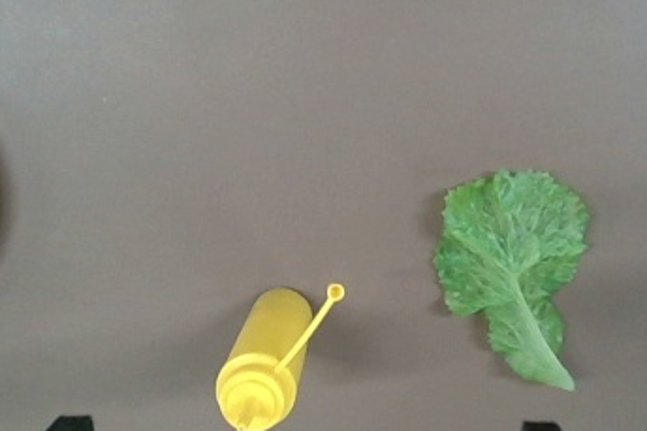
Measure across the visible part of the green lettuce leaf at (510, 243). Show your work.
Physical size ≈ 13.9 cm
Edges: (501, 354), (517, 172)
Apparent size = √((517 - 501)² + (354 - 172)²) = 183 px
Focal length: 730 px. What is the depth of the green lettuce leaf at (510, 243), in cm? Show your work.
Depth = focal length × physical size / apparent size = 730 × 13.9 / 183 = 55.4 cm
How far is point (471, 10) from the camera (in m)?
0.532
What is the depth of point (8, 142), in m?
0.545
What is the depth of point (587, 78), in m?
0.540
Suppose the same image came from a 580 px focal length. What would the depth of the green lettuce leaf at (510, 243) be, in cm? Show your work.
Depth = focal length × physical size / apparent size = 580 × 13.9 / 183 = 44.1 cm
